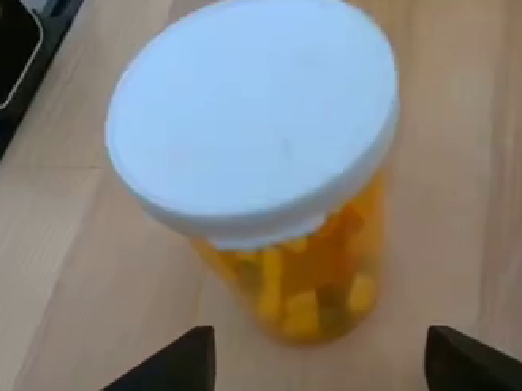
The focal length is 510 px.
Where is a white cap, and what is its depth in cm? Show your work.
Pixel: (252, 122)
Opposite edges: (149, 209), (367, 16)
Apparent size = sqrt((367 - 149)**2 + (209 - 16)**2) = 291 px
True size ~ 4.4 cm
Depth = focal length * true size / apparent size = 510 * 4.4 / 291 = 7.7 cm
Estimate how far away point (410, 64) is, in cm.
15.8
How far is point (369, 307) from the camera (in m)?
0.122
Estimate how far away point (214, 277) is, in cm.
13.9
